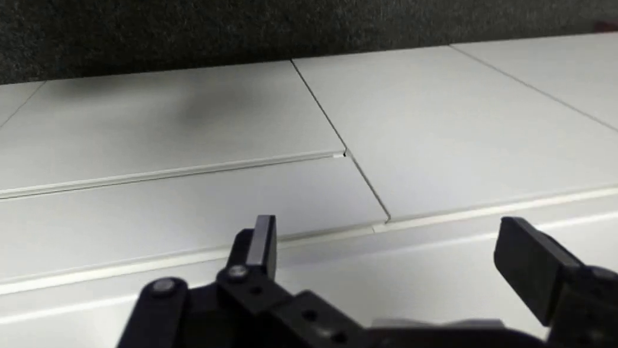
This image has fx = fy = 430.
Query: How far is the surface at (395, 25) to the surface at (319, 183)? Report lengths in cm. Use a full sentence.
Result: Measured point to point, the surface at (395, 25) and the surface at (319, 183) are 65.2 centimeters apart.
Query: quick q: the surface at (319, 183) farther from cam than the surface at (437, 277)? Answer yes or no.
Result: Yes
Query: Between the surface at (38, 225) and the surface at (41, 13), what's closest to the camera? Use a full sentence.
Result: Looking at the surface at (38, 225) and the surface at (41, 13), the camera sits closer to the surface at (38, 225).
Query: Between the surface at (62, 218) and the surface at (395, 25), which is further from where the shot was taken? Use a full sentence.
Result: From the camera's viewpoint, the farther of the surface at (395, 25) and the surface at (62, 218) is the surface at (395, 25).
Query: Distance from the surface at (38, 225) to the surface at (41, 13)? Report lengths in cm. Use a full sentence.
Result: The distance from the surface at (41, 13) to the surface at (38, 225) is 66.0 centimeters.
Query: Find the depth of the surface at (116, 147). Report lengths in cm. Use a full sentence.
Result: The surface at (116, 147) appears at a camera distance of 65.2 centimeters.
